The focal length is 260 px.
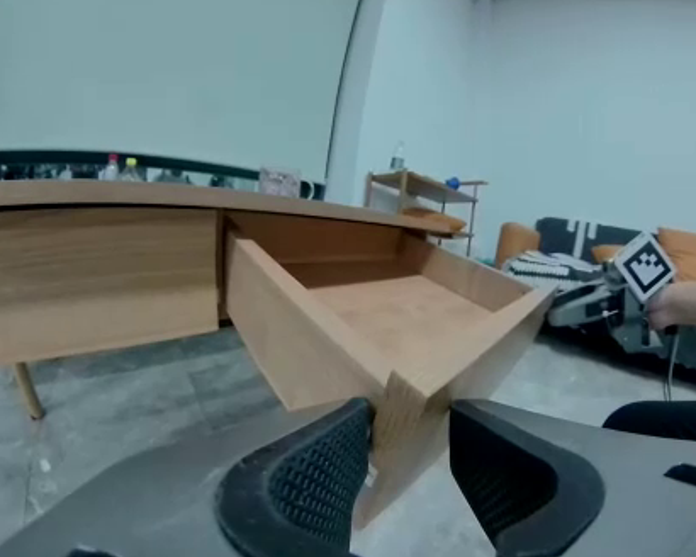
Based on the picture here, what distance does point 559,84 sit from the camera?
1.106m

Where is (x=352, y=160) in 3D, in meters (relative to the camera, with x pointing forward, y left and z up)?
(1.195, -0.007, 0.576)

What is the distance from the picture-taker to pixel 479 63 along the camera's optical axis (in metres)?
1.500

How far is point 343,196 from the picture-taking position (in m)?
1.256

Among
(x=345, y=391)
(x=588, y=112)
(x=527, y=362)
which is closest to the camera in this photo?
(x=345, y=391)

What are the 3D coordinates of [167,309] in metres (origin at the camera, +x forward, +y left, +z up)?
(0.214, 0.162, -0.027)

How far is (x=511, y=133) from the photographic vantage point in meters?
1.420

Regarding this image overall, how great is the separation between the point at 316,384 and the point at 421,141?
1618mm

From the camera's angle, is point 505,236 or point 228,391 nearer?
point 228,391

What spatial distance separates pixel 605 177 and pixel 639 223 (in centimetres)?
35.3

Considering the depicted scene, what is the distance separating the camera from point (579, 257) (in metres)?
1.111

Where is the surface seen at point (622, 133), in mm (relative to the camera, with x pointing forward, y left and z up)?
(873, -1604, 912)

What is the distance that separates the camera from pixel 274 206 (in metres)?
0.229

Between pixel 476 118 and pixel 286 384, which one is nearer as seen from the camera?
pixel 286 384

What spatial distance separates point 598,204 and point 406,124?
4.181ft

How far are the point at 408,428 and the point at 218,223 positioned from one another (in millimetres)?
235

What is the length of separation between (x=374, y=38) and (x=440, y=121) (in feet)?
2.233

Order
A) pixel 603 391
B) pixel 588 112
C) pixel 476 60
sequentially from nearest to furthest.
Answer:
pixel 603 391 → pixel 588 112 → pixel 476 60

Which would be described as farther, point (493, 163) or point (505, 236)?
point (493, 163)

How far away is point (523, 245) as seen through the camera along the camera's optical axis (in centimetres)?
104.6

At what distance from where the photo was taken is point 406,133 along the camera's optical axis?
4.302 ft

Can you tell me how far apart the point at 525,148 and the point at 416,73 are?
2.911 ft

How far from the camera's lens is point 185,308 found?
0.758 ft
